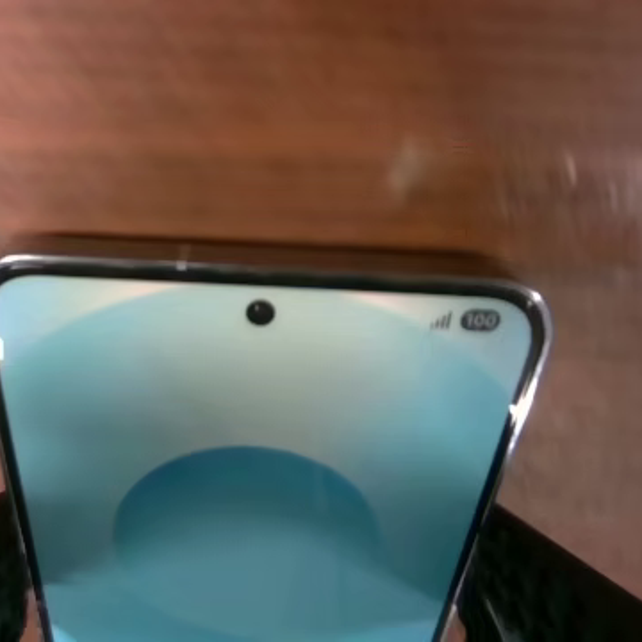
sideways and up-down TCP shift to the phone at (261, 400) (millimetres; use signs: + is right and down): (3, -31)
